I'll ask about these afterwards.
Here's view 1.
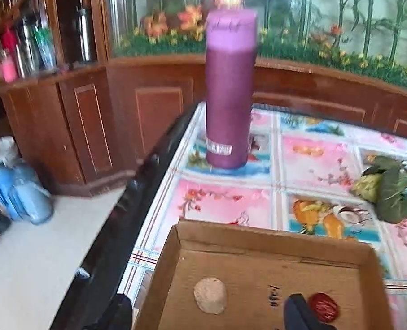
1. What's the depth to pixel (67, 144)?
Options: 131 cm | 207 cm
131 cm
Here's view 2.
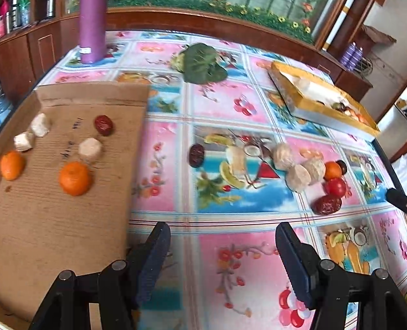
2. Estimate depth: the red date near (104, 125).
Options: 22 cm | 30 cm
22 cm
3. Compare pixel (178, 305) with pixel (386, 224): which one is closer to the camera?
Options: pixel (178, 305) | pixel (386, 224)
pixel (178, 305)
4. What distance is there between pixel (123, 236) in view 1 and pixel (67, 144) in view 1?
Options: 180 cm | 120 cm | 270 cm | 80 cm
120 cm
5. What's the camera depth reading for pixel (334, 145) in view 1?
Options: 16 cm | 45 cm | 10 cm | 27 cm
45 cm
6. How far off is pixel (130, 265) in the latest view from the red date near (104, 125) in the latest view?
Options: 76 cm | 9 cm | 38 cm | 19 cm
19 cm
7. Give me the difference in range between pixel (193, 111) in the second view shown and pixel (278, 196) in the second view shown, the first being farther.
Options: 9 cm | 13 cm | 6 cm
6 cm
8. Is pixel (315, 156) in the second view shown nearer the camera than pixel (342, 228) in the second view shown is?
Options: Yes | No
No
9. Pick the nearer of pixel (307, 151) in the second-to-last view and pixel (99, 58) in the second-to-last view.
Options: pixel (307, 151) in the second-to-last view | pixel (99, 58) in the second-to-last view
pixel (307, 151) in the second-to-last view
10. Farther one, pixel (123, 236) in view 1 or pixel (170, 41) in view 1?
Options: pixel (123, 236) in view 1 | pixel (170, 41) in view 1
pixel (170, 41) in view 1
